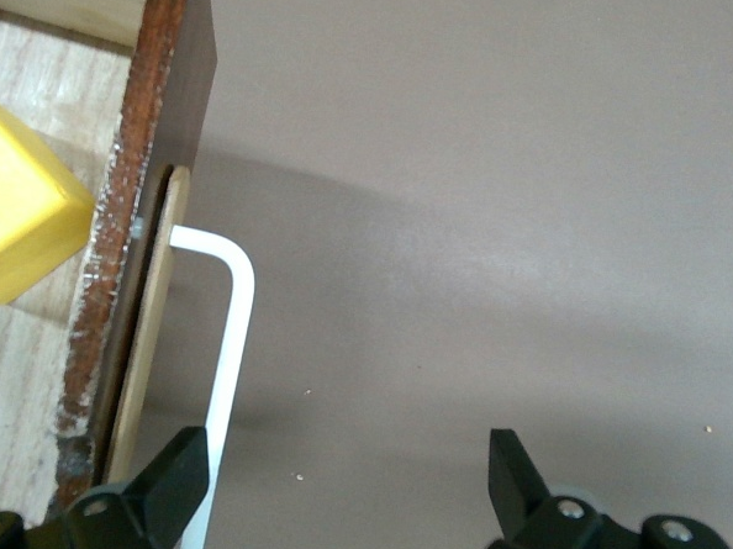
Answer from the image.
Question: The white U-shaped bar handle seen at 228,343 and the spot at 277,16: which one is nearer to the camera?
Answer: the white U-shaped bar handle seen at 228,343

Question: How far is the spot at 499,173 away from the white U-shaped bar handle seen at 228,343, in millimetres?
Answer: 263 mm

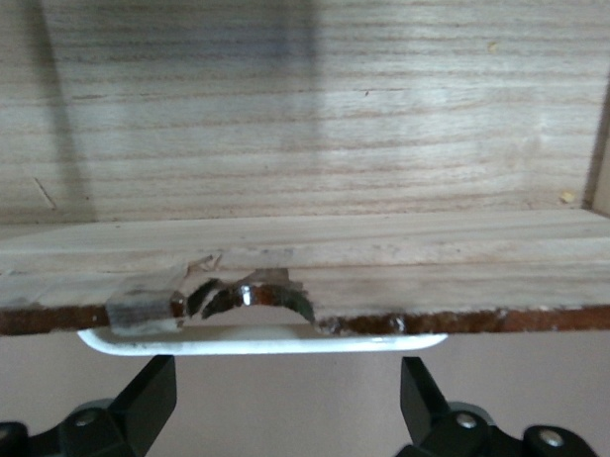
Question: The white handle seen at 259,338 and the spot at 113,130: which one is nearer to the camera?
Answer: the white handle seen at 259,338

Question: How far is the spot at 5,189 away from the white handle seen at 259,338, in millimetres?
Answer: 142 mm

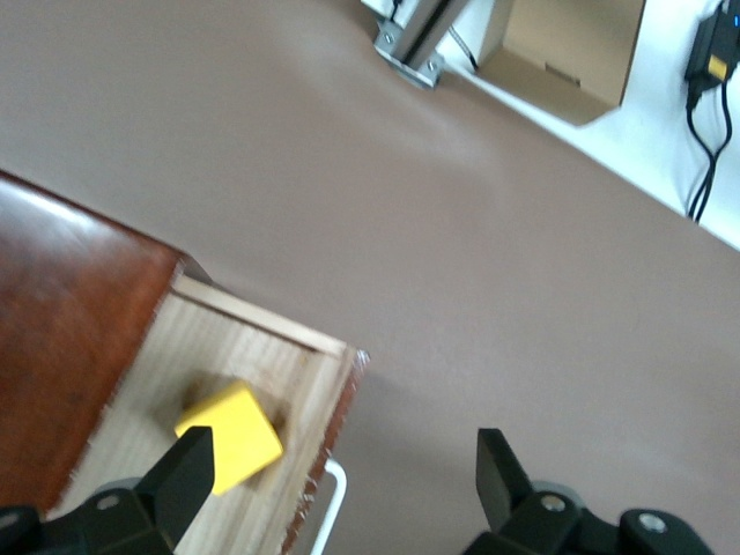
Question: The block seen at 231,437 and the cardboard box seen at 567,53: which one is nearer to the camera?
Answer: the block

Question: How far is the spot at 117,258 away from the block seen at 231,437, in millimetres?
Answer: 129 mm

